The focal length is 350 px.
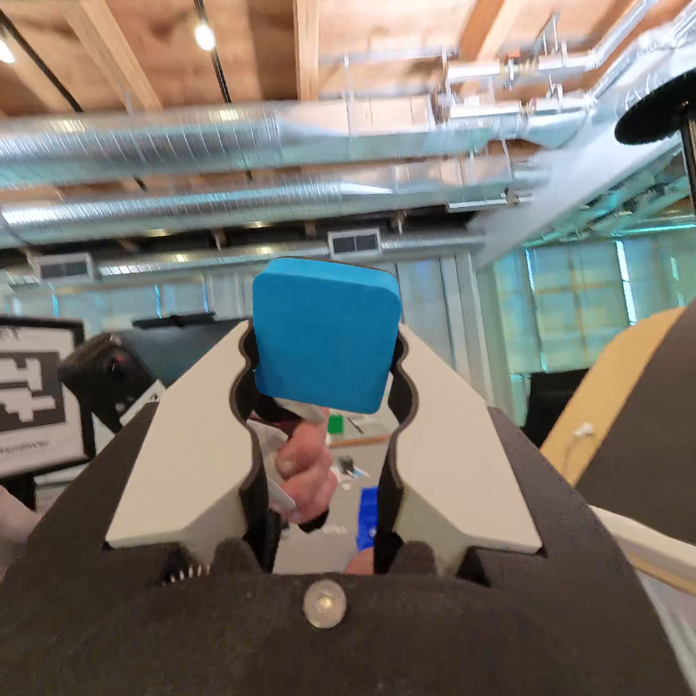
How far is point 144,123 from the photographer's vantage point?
96.22 inches

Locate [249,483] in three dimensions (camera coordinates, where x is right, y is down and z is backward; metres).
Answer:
(-0.020, 0.027, -0.069)

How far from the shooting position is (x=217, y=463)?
0.07 m

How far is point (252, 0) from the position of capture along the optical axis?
228.6 cm

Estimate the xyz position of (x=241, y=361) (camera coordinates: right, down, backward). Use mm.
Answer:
(-33, 4, -105)

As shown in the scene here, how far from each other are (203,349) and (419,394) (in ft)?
13.09

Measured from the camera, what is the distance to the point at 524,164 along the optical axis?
3.69 metres

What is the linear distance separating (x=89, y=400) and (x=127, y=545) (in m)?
0.20

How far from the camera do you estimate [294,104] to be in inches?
102.95

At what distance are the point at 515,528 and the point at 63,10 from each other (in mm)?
3057

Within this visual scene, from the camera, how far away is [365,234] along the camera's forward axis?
15.503 ft

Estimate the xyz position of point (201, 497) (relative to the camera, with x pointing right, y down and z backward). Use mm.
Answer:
(-28, 29, -65)

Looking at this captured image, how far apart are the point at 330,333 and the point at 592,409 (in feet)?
1.06

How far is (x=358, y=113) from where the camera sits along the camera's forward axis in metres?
2.72

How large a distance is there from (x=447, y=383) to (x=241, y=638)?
7.6 cm

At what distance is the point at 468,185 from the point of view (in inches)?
139.94

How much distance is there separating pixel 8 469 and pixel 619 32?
3776 mm

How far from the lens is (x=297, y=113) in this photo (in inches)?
103.01
